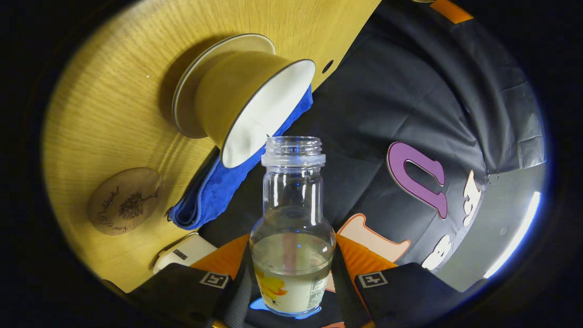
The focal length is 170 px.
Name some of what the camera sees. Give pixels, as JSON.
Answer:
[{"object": "water bottle", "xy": [292, 228]}, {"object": "coaster", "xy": [124, 201]}, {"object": "teacup", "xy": [253, 105]}]

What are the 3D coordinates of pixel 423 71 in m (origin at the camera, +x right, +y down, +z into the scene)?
(0.530, -0.418, 0.412)

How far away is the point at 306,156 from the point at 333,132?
0.454m

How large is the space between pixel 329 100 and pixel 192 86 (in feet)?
1.673

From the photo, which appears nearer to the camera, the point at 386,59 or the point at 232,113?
the point at 232,113

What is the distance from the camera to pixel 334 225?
46.9 cm

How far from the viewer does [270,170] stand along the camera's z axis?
10.0 centimetres

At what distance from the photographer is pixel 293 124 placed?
0.530 meters

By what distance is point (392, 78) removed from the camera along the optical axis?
45.3cm

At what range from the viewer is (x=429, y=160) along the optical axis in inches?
18.93

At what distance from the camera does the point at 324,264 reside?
93 mm

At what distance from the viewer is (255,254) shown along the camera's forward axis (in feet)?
0.323

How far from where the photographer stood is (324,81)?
50.6 centimetres

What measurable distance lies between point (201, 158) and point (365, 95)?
534 millimetres

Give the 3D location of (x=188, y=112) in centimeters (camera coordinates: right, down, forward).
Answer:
(-6.7, -3.7, 8.9)

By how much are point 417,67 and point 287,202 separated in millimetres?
748

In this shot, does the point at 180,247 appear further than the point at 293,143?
Yes

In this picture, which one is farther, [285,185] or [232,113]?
[285,185]
